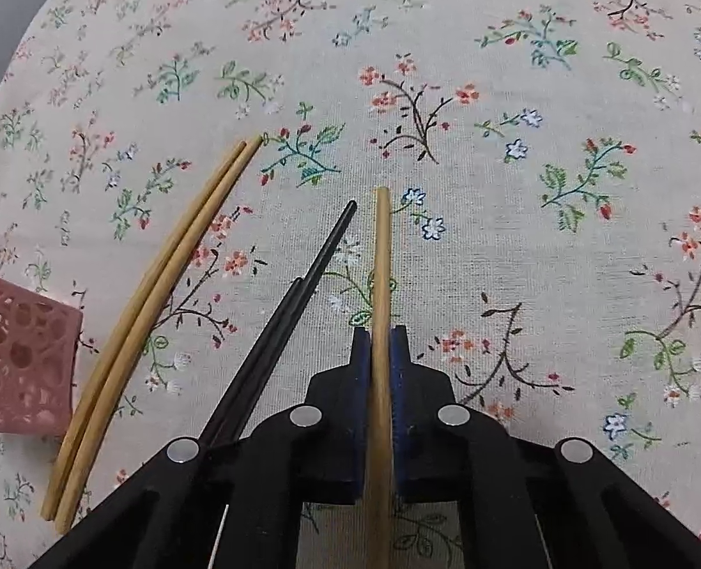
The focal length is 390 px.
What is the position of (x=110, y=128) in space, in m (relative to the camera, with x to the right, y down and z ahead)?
(-0.149, -0.089, 0.194)

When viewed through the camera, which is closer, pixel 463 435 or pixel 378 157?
pixel 463 435

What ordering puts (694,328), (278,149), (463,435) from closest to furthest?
(463,435), (694,328), (278,149)

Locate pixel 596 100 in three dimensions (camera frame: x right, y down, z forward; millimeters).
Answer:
(106, -77, 132)

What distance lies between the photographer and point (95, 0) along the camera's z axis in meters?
0.246

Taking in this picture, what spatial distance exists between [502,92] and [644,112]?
0.068m

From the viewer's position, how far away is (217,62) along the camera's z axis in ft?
0.604

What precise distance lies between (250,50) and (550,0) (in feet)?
0.542

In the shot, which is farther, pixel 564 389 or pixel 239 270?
pixel 239 270

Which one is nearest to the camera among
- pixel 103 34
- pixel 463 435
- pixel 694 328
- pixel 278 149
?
pixel 463 435

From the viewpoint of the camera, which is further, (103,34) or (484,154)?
(103,34)

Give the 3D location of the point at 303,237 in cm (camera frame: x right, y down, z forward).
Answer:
(-1.8, -1.8, 14.8)

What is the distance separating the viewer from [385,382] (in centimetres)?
12.2

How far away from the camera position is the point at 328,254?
14.4 centimetres

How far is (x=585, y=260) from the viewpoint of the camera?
12.1 centimetres

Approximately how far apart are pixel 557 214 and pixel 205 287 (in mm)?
139

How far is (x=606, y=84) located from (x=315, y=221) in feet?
0.470

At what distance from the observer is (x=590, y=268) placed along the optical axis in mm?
120

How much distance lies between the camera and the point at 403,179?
14.5 centimetres

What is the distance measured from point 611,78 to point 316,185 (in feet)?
0.470

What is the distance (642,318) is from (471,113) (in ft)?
0.342

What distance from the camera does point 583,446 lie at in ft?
0.218

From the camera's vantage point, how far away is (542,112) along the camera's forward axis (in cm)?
13.7
